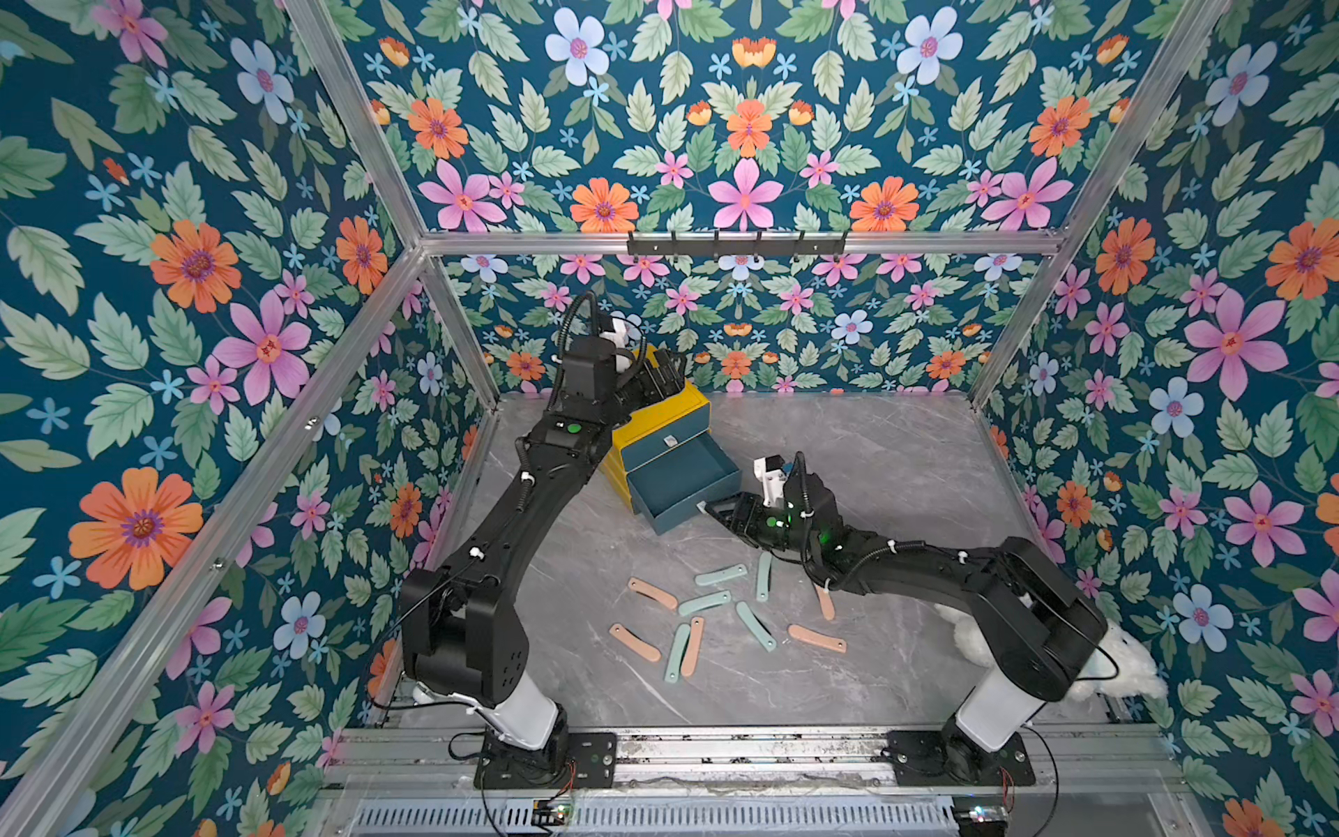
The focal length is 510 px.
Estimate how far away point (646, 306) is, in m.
1.07
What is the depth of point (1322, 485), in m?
0.57
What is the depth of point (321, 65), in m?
0.72
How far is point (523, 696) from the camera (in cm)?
57.3
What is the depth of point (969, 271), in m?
1.01
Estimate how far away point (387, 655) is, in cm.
89.1
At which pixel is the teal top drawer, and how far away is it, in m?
(658, 442), 0.881 m
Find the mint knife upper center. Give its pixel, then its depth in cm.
(740, 570), 93.8 cm
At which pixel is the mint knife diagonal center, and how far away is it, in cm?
(765, 637), 86.6 cm
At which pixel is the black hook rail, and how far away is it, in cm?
(802, 247), 91.4 cm
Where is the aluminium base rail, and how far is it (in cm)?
(651, 760), 76.3 cm
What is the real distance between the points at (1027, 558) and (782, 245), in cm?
66.5
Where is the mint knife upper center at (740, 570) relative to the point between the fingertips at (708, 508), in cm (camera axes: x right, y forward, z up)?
5.8, 8.3, -12.6
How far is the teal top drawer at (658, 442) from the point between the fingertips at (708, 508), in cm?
14.2
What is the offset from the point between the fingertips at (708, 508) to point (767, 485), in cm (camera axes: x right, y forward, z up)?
9.3, -4.7, 4.2
